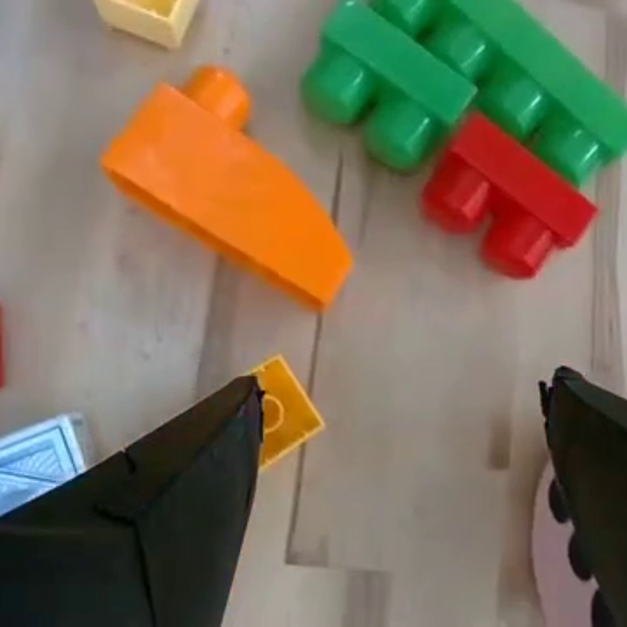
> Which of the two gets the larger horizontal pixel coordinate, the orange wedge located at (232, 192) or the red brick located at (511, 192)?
the red brick
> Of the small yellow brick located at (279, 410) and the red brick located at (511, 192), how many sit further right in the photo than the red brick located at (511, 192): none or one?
none
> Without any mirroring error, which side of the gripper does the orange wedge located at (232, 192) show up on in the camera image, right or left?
left
